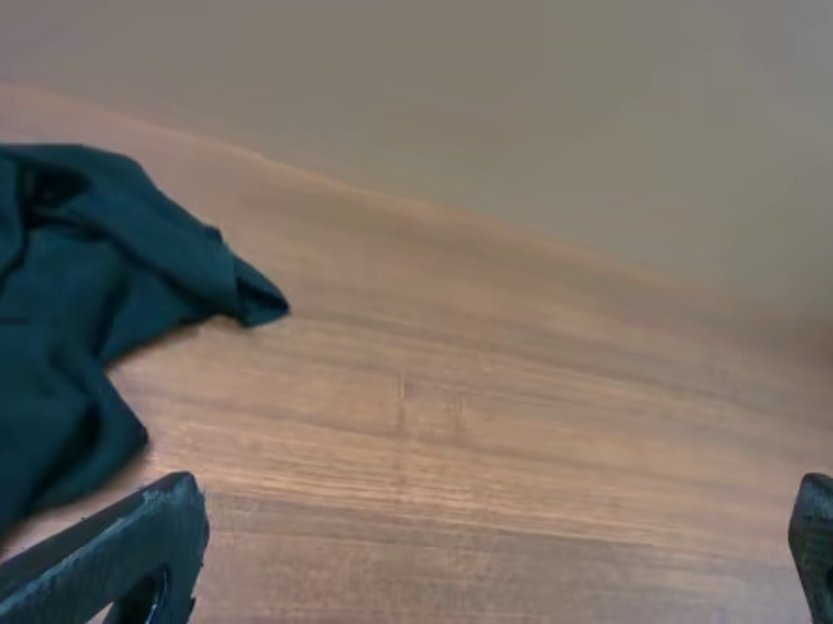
forward gripper travel left to the black garment at (64,266): 0.214 m
the black garment at (64,266) offset from gripper (L/R): left 0.228 m
